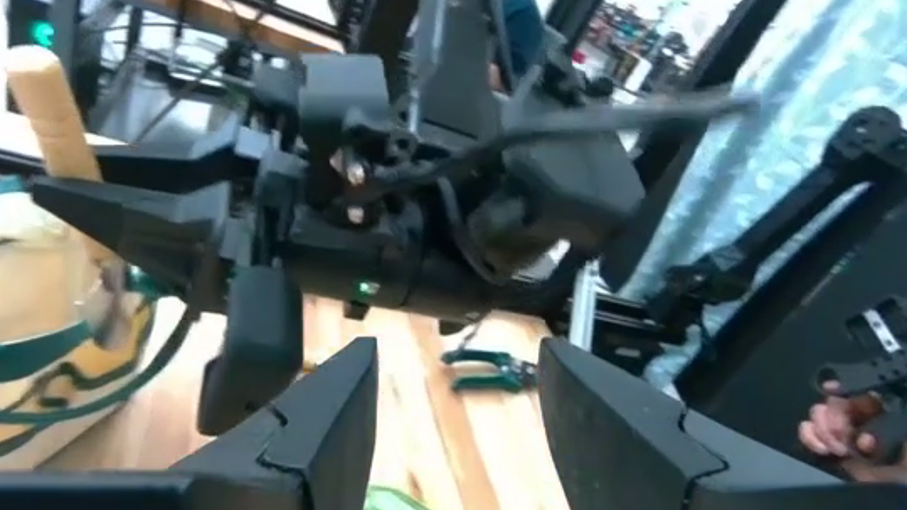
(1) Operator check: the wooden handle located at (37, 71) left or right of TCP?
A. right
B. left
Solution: B
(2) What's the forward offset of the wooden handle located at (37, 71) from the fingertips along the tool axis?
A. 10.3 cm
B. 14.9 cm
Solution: A
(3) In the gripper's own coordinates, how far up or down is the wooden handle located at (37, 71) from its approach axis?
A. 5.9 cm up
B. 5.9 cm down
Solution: A
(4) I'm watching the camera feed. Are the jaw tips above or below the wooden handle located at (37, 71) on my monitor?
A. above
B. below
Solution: B
